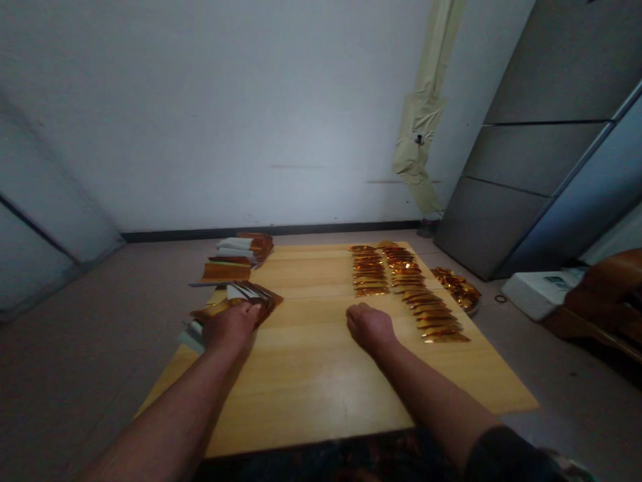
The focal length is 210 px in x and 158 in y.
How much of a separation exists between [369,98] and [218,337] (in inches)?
65.56

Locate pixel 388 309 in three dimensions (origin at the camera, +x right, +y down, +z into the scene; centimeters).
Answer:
(15.8, 21.1, 47.8)

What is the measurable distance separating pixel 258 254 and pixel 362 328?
0.417m

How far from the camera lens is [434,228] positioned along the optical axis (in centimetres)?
167.5

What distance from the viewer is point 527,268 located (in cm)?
118.0

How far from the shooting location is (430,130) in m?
1.335

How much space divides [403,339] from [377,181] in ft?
4.816

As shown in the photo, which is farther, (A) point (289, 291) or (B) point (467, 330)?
(A) point (289, 291)

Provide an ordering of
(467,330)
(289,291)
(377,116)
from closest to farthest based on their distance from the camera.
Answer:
(467,330) → (289,291) → (377,116)

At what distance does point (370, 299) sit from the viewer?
1.681ft

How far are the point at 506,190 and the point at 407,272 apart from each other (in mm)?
933

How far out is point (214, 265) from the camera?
64.6 cm

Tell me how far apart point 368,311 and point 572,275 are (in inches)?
56.78

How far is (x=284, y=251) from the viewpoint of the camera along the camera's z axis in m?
0.739

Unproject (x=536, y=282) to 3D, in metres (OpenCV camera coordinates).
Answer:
(1.095, 0.284, 0.938)

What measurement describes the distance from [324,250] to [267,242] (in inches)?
7.50

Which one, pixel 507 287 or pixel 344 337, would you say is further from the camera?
pixel 507 287

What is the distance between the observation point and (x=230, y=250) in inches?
25.03

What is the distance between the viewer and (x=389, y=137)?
1.347 metres

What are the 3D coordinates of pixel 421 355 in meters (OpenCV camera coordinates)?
(0.187, 0.283, 0.375)

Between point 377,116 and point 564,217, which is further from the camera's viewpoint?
point 377,116

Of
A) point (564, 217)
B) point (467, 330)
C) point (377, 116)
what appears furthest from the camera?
point (377, 116)

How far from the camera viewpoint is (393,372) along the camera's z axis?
32.9 cm
